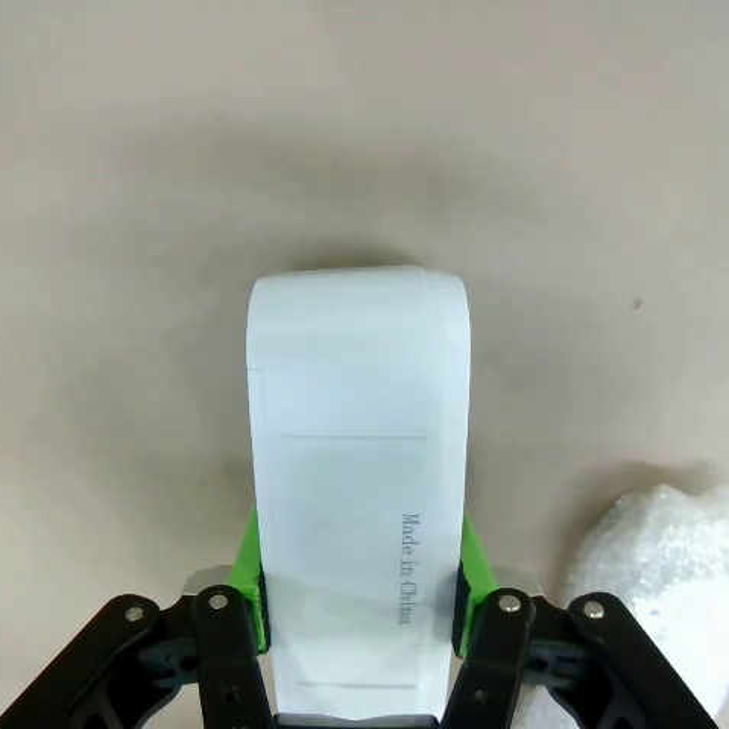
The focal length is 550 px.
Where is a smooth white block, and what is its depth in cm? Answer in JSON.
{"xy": [357, 356], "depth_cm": 10.4}
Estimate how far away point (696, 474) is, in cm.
17.6
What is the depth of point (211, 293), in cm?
18.4
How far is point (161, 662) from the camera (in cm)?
9.2
